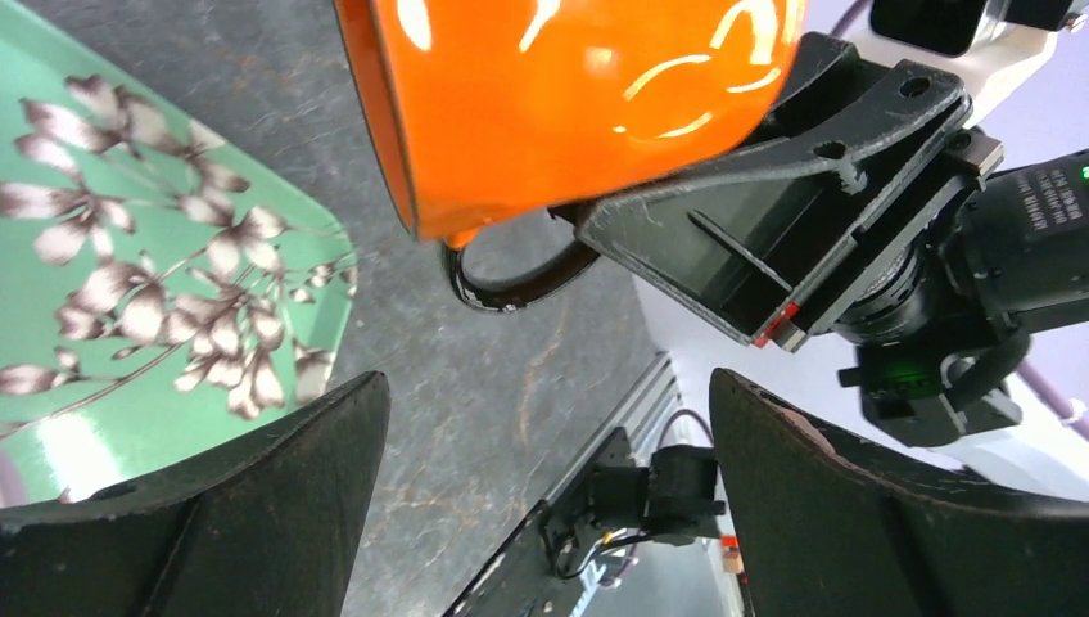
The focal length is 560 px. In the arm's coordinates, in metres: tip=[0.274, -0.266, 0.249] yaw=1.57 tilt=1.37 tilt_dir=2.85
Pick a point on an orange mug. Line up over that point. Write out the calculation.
Orange mug: pixel (542, 102)
Going straight down, the gripper lands at: (168, 438)
Error right in the image ~ -0.058 m (measured in the arm's xy plane; from this camera angle, the point appears right of the landing spot)
Error up in the image ~ 0.031 m
Image right, in the arm's axes = (cos(yaw), sin(yaw)) = (cos(1.57), sin(1.57)) = (0.001, 1.000)
Image up, in the arm's axes = (-sin(yaw), cos(yaw)) = (-1.000, 0.001)
Move = error right * image right + error up * image up = -0.058 * (0.001, 1.000) + 0.031 * (-1.000, 0.001) = (-0.031, -0.058) m
Goal = tip + move = (0.274, -0.266) + (-0.031, -0.058) = (0.243, -0.324) m
Length of the move = sqrt((-0.031)**2 + (-0.058)**2) = 0.066 m
Lined up before moving (within 0.02 m)? 0.066 >= 0.02, so no
